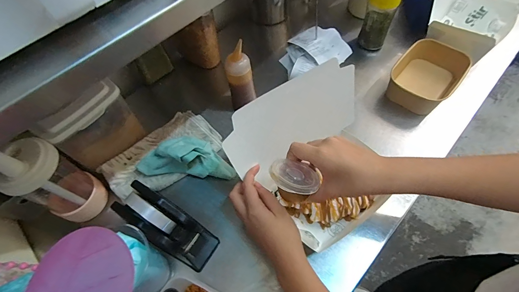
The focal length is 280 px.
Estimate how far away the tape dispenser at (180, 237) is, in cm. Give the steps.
Edges: (113, 203), (203, 268)
Physical size ≈ 17.5 cm
Apparent size = √((203 − 113)² + (268 − 203)²) = 111 px
Distance = focal length × physical size / apparent size = 280 × 17.5 / 111 = 44.1 cm
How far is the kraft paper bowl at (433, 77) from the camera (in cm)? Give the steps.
Edges: (449, 45), (404, 108)
Physical size ≈ 16.1 cm
Apparent size = √((449 − 404)² + (108 − 45)²) = 77 px
Distance = focal length × physical size / apparent size = 280 × 16.1 / 77 = 58.5 cm
